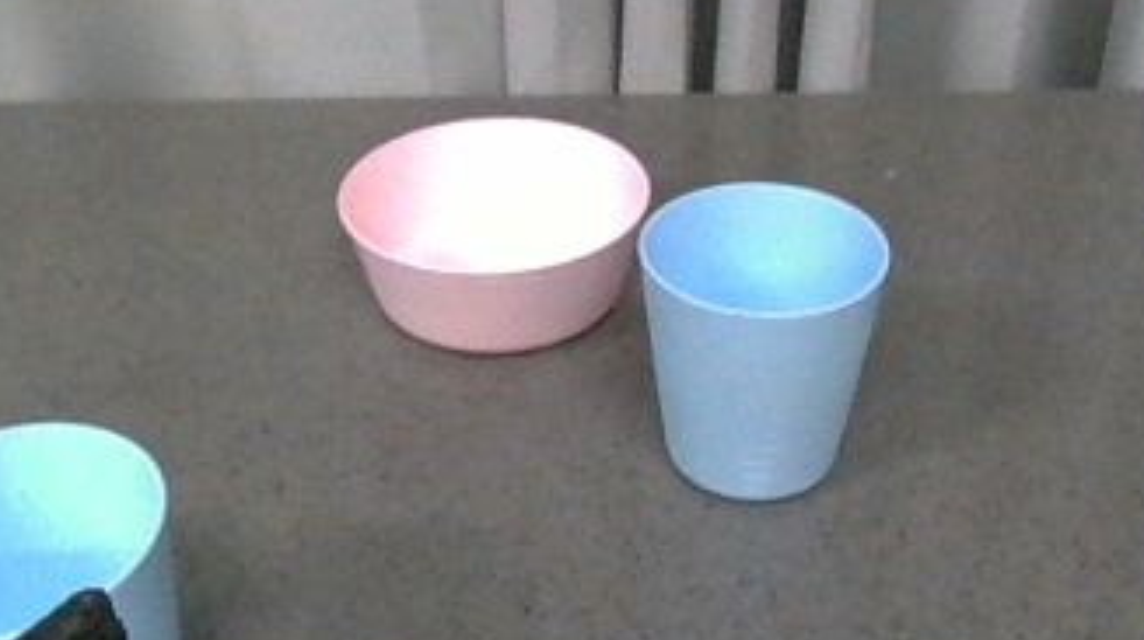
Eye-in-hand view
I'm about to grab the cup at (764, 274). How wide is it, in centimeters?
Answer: 6.5 centimeters
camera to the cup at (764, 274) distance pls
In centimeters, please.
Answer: 46.5 centimeters
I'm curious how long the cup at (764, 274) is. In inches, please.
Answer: 4.0 inches
